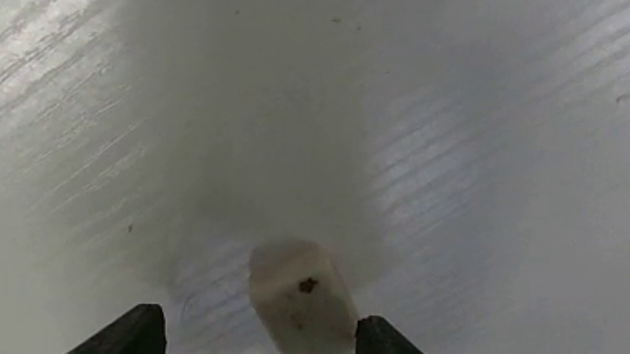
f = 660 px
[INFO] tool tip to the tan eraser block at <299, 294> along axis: 0.5 centimetres
